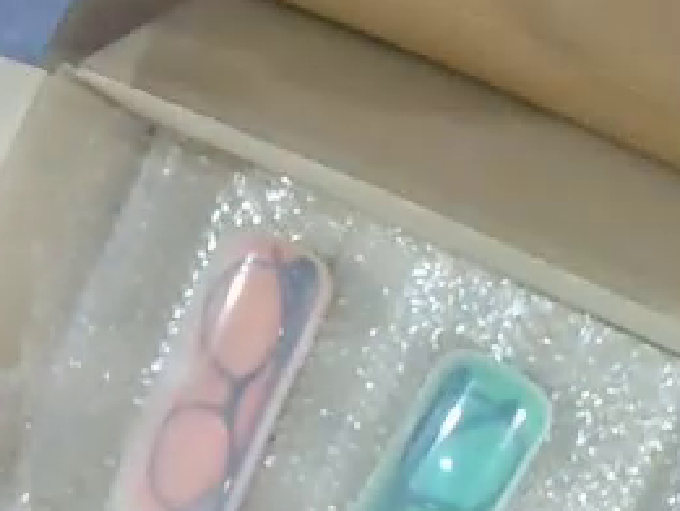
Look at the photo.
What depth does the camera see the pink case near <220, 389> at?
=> approximately 47.7cm
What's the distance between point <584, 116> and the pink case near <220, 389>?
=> approximately 22.5cm
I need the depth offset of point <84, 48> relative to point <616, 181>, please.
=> approximately 10.5cm
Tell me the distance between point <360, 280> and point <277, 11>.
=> approximately 14.2cm
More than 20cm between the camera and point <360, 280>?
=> yes
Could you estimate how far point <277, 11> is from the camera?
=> approximately 46.8cm
